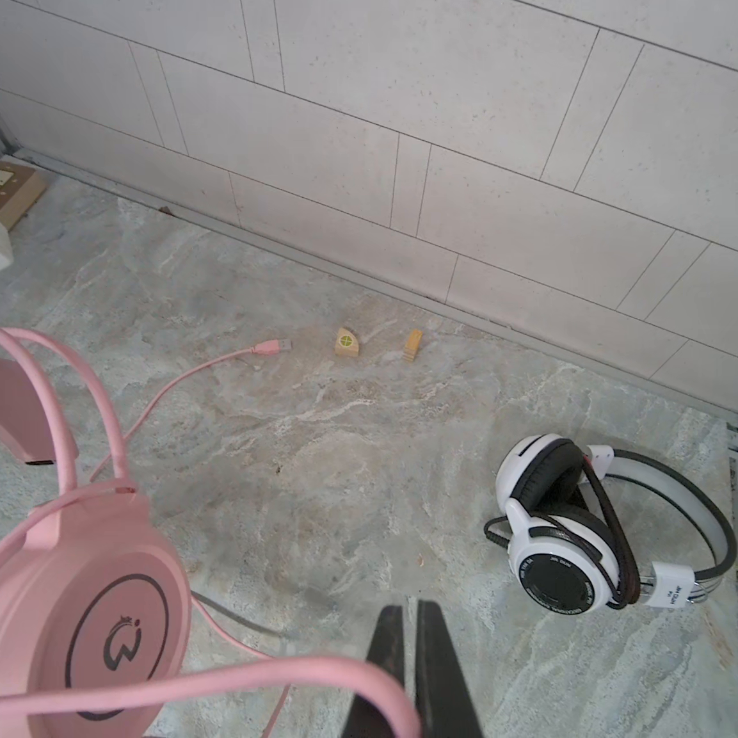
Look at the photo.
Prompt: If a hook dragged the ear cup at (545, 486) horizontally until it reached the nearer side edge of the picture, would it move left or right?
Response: Right

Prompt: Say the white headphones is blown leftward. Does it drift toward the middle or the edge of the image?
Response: The middle

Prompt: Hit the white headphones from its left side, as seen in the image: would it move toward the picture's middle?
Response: No

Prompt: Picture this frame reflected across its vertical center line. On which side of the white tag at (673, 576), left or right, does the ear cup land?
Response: Right

